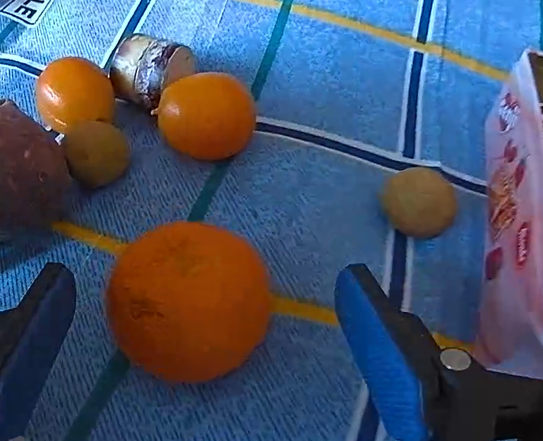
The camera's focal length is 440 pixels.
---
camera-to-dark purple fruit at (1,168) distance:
114 millimetres
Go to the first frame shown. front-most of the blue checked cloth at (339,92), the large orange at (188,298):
the large orange
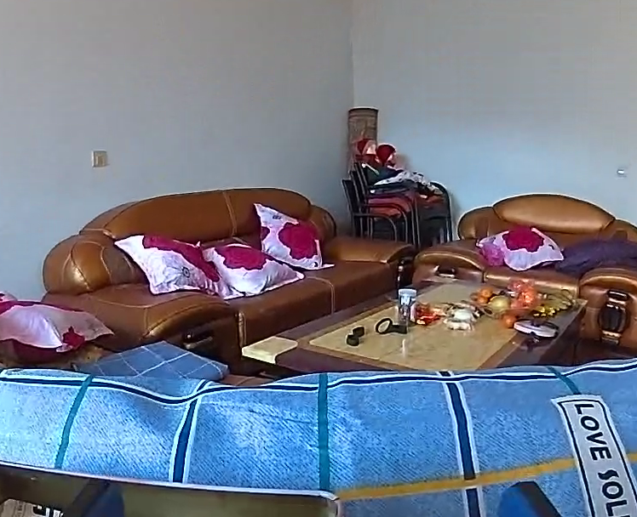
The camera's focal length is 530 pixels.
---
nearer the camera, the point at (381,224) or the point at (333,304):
the point at (333,304)
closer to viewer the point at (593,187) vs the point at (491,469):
the point at (491,469)
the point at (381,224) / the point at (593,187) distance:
1689 millimetres
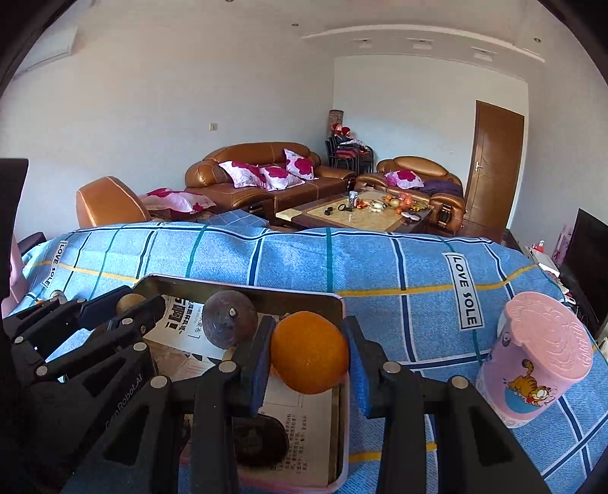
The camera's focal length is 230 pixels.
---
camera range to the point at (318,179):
2850 millimetres
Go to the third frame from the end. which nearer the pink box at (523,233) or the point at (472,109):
the pink box at (523,233)
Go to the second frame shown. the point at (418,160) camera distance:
4324 millimetres
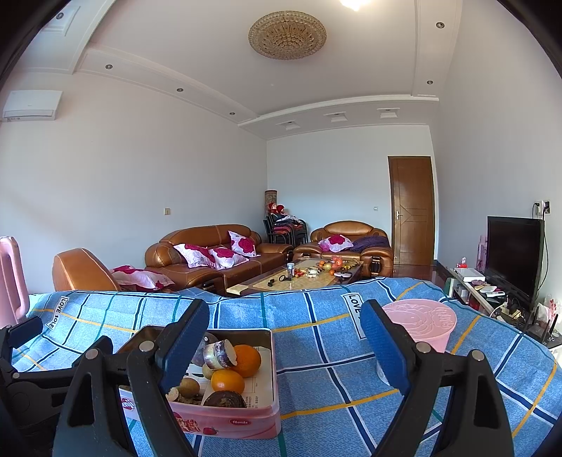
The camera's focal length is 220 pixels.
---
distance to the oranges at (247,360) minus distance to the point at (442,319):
47 millimetres
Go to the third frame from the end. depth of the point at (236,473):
262 millimetres
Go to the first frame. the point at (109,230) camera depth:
151 millimetres
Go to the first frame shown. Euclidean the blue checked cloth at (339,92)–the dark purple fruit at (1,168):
157 millimetres
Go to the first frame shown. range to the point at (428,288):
153 millimetres
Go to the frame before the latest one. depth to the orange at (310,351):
91 millimetres
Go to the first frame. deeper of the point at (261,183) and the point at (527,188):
the point at (261,183)
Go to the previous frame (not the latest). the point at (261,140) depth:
2808 millimetres
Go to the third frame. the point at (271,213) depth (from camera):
2085 millimetres
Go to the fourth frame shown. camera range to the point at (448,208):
2870 millimetres
